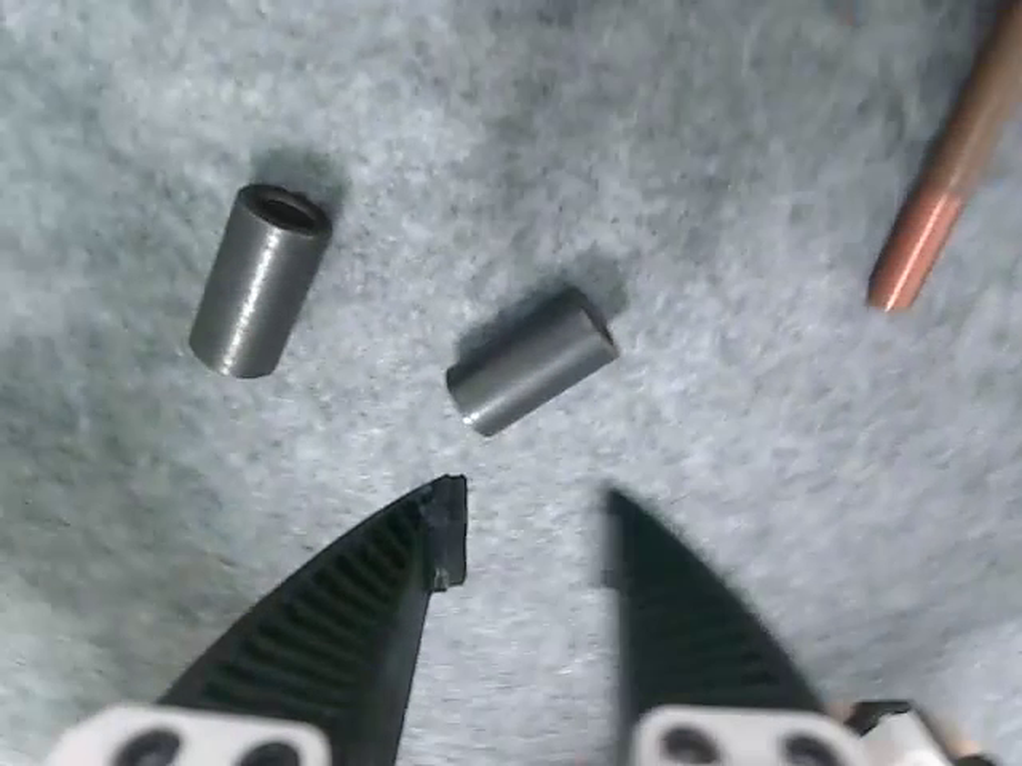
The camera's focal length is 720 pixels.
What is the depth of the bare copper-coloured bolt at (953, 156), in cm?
13.9
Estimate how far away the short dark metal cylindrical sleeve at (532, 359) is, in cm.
16.1
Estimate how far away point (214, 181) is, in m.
0.138
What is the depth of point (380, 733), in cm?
8.9
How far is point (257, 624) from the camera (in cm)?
9.2
